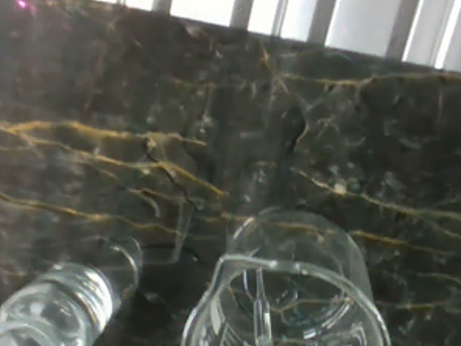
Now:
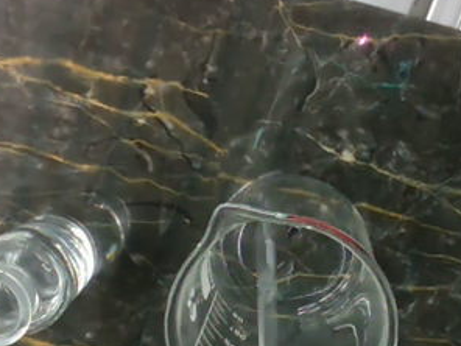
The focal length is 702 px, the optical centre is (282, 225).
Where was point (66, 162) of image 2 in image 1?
[79, 214]
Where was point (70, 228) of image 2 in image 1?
[88, 274]
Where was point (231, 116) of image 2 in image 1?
[228, 160]
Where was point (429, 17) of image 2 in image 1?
[404, 58]
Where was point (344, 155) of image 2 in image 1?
[337, 188]
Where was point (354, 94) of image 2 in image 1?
[341, 132]
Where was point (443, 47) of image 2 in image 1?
[419, 84]
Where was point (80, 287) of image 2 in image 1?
[100, 329]
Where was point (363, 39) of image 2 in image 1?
[345, 82]
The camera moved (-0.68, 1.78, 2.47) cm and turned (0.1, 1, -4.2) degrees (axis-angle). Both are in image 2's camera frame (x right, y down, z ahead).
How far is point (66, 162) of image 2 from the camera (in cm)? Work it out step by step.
In image 1: (79, 214)
Lens distortion: small
With the camera's turn undone = (79, 214) rotated by (-0.1, -1, 4.2) degrees = (67, 200)
Disparity in y = 200 − 162 = 38 px
Pixels from centre = 200 − 225 = -25 px
Depth = (focal length × move down − pixels from centre × move ahead) / disparity = (702 × 1.78 − (-25) × 2.47) / 38 = (1249.56 − (-61.75)) / 38 = 1311.31 / 38 = 34.5 cm
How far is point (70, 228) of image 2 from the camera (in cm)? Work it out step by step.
In image 1: (88, 274)
Lens distortion: small
With the camera's turn undone = (88, 274) rotated by (-0.1, -1, 4.2) degrees = (72, 261)
Disparity in y = 261 − 228 = 33 px
Pixels from centre = 261 − 225 = 36 px
Depth = (focal length × move down − pixels from centre × move ahead) / disparity = (702 × 1.78 − 36 × 2.47) / 33 = (1249.56 − 88.92) / 33 = 1160.64 / 33 = 35.2 cm
